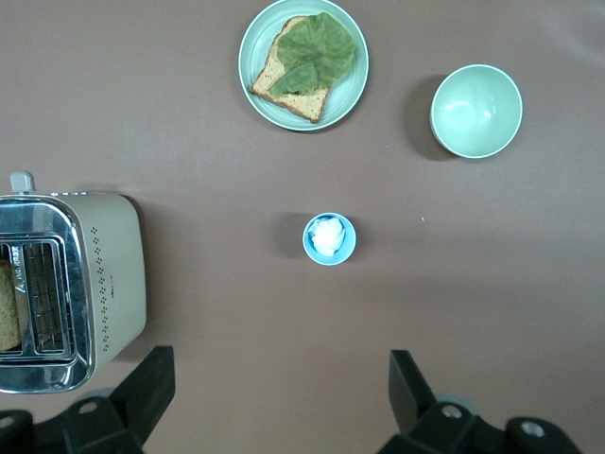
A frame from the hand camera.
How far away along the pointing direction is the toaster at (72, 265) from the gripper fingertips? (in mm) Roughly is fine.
approx. 278 mm

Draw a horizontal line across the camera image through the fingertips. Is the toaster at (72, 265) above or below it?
above

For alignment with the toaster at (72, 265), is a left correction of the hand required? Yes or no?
yes

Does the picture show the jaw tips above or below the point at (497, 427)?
above

